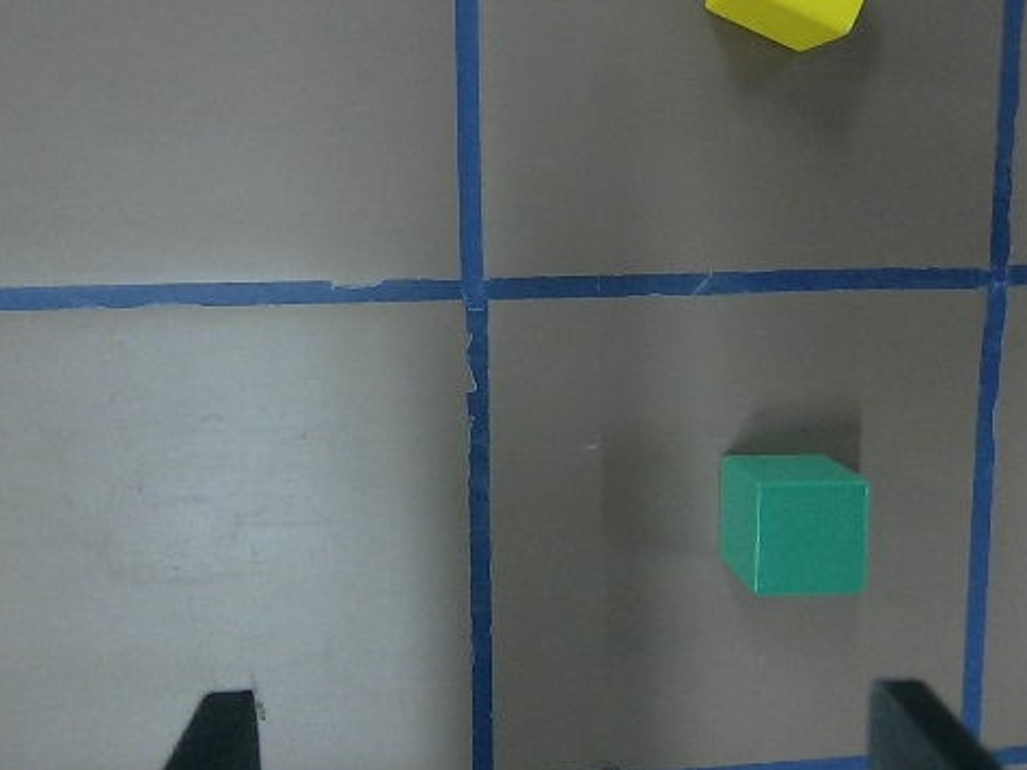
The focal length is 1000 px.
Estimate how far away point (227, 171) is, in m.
0.430
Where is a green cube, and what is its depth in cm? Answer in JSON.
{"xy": [797, 512], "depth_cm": 41.8}
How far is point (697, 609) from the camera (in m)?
0.474
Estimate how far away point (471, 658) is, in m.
0.469
